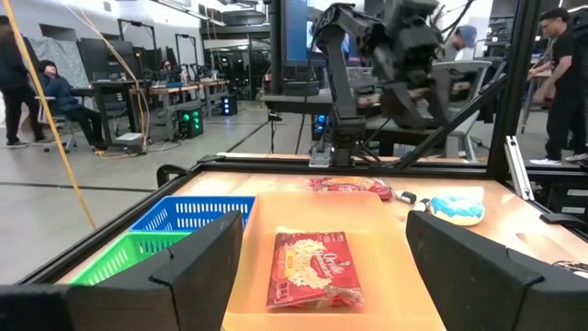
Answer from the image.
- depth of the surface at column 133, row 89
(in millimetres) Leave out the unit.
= 3860
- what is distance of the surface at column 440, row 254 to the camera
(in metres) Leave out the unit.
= 0.086
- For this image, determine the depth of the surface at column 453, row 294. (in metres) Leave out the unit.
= 0.080
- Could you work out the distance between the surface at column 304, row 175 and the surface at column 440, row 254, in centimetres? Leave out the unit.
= 66.3
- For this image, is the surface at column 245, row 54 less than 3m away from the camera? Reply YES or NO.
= NO.
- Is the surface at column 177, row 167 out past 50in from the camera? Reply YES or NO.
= NO.
